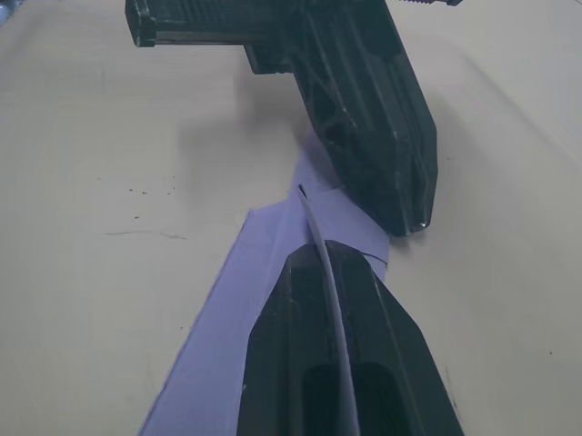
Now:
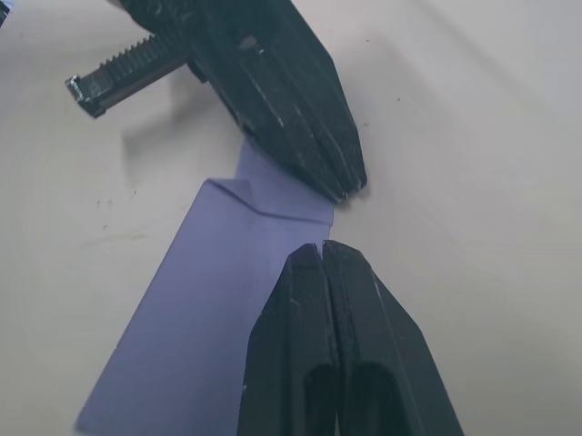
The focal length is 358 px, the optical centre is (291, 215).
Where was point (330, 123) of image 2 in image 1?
moved
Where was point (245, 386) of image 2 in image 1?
on the gripper
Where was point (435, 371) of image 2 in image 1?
on the gripper
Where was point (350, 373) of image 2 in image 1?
on the gripper
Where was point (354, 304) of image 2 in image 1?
on the gripper
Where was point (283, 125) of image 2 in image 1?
moved
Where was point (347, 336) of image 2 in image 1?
on the gripper
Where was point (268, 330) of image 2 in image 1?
on the gripper
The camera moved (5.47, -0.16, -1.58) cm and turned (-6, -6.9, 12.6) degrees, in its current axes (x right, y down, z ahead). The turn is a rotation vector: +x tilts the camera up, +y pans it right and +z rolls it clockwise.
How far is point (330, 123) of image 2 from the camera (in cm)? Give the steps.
Same point in image 1: it moved, so can't triangulate
Estimated depth ≈ 10.5 cm
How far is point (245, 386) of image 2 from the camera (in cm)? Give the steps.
Same point in image 1: it moves with the camera, so can't triangulate
Estimated depth ≈ 5.8 cm
